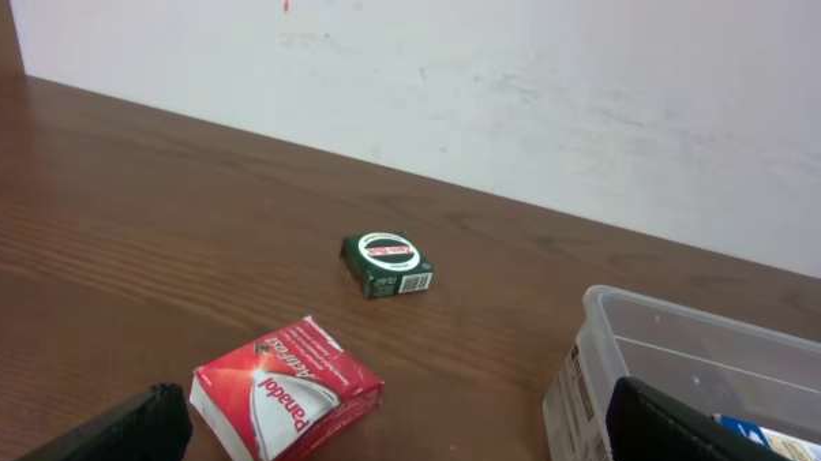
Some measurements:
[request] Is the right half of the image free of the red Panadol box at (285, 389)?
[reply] yes
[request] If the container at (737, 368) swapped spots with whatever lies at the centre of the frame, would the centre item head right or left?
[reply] right
